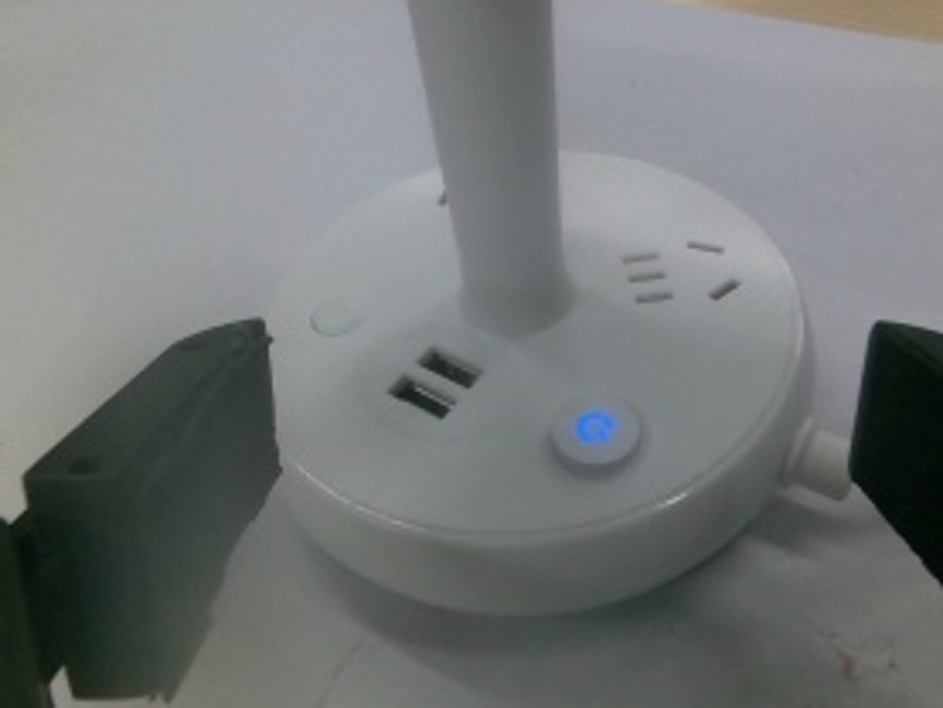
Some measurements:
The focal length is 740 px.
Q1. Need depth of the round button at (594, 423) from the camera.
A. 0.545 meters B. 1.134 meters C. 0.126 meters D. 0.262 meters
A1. C

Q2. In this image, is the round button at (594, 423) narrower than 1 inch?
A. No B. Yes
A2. B

